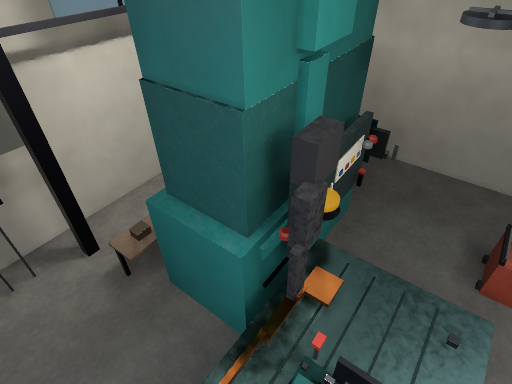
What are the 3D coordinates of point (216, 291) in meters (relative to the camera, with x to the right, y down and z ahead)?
(-0.329, 0.829, 2.675)

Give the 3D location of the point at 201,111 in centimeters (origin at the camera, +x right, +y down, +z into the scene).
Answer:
(-31.4, -46.4, 185.0)

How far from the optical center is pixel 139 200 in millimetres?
4375

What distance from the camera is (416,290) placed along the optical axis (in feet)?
7.582

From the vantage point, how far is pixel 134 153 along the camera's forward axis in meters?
4.353

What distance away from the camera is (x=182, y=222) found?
239.1cm

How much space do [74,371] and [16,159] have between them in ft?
6.896

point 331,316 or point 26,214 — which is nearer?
point 331,316

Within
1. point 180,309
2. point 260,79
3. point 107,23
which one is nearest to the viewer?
point 260,79

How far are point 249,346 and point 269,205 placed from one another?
36.98 inches

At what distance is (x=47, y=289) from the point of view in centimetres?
330.0

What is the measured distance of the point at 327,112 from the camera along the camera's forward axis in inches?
101.42

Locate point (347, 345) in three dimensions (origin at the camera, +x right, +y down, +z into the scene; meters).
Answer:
(0.574, 0.963, 2.014)

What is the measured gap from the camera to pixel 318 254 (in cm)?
258.1

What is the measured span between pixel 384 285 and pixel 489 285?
4.909 feet

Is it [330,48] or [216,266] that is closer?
[330,48]

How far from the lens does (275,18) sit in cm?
159.4

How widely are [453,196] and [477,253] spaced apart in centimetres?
100.4

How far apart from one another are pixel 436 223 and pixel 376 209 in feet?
2.328

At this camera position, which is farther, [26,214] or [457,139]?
[457,139]

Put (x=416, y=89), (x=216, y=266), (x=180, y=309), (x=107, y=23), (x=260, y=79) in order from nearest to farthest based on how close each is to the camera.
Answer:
1. (x=260, y=79)
2. (x=216, y=266)
3. (x=180, y=309)
4. (x=107, y=23)
5. (x=416, y=89)

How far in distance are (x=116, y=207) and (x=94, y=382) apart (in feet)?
7.230

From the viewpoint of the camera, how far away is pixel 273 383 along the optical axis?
72.91 inches
